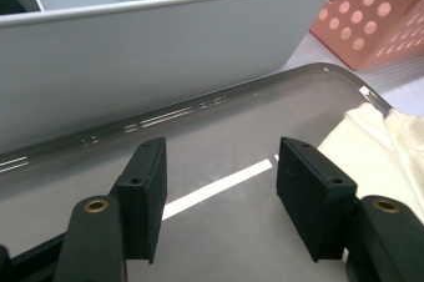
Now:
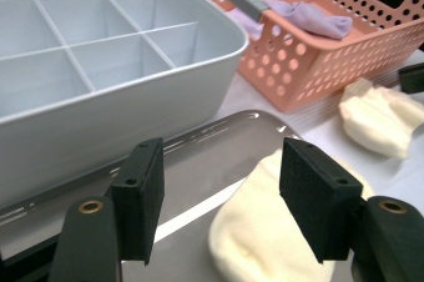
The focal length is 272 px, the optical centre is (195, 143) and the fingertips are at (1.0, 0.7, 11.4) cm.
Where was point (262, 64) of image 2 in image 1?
[339, 13]
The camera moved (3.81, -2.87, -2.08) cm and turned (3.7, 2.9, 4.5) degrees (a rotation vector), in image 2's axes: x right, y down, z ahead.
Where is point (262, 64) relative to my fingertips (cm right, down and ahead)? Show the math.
In image 1: (339, 13)
Lens distortion: small
Without the rotation = (339, 13) rotated by (-3.7, -2.9, -4.5) degrees = (309, 27)
Disparity in x = 309 - 262 = 47 px
Pixels from centre = 309 - 195 = 114 px
Depth = (focal length * move right - pixels from centre * move ahead) / disparity = (272 * 3.81 - 114 * (-2.08)) / 47 = (1036.32 - (-237.12)) / 47 = 1273.44 / 47 = 27.1 cm
Right of the camera = (x - centre x) * depth / focal length = (262 - 195) * 27.1 / 272 = 6.7 cm
Down from the camera = (y - centre y) * depth / focal length = (64 - 143) * 27.1 / 272 = -7.9 cm
Offset = (right, down, depth) - fingertips = (6.7, -7.9, 27.1) - (1.0, 0.7, 11.4) = (5.7, -8.6, 15.7) cm
Between the fingers? no
